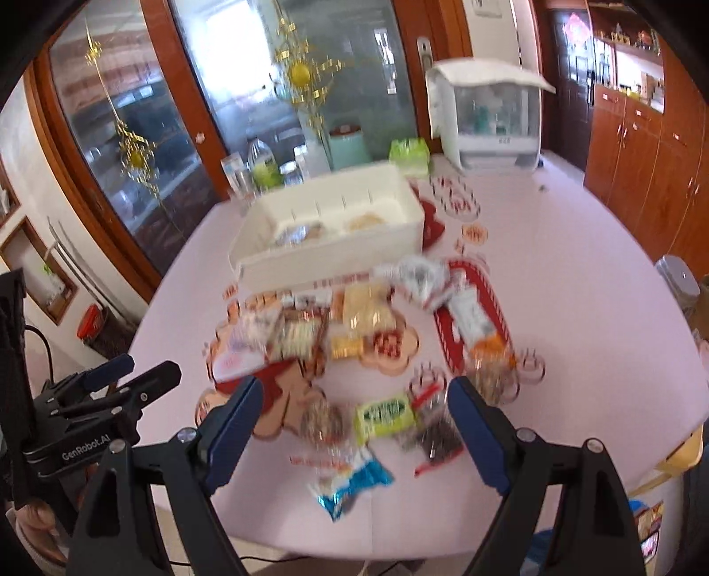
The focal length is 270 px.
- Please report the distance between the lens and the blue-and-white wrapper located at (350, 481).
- 9.0 inches
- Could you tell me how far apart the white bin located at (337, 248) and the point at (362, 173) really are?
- 9.7 inches
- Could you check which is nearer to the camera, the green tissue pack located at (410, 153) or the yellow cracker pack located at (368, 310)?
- the yellow cracker pack
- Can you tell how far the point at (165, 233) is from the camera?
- 50.2 inches
